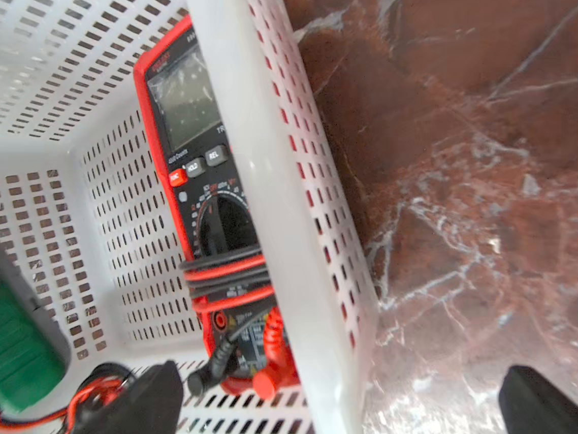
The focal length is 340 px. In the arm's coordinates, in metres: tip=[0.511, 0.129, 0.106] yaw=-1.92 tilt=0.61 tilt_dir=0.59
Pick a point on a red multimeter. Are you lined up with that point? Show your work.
Red multimeter: at (200, 172)
Spot straight below the gripper: (339, 379)
Offset right in the image ≈ -0.096 m
Offset up in the image ≈ 0.047 m
Image right, in the arm's axes = (cos(yaw), sin(yaw)) = (cos(-1.92), sin(-1.92)) = (-0.342, -0.940)
Image up, in the arm's axes = (-sin(yaw), cos(yaw)) = (0.940, -0.342)
Move = offset right * image right + offset up * image up = -0.096 * (-0.342, -0.940) + 0.047 * (0.940, -0.342) = (0.077, 0.074) m
Target = tip + move = (0.511, 0.129) + (0.077, 0.074) = (0.588, 0.203) m
Distance to move = sqrt(0.077^2 + 0.074^2) = 0.107 m
Lined up (within 0.02 m)? 0.107 >= 0.02, so no
